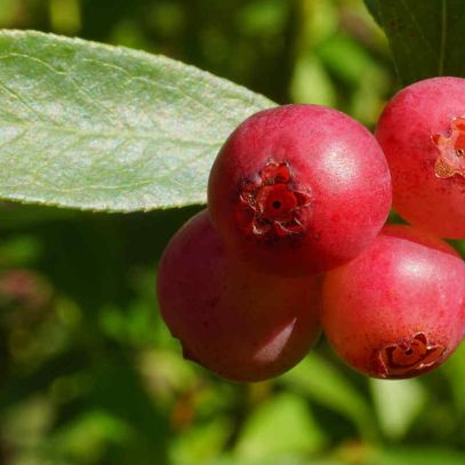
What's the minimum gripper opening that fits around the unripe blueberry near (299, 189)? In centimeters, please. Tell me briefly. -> roughly 1.3 cm
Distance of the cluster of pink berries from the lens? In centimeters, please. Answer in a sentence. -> It's about 12.9 cm away.
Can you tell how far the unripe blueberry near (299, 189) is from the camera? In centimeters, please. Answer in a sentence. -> I'd estimate 12.3 cm.
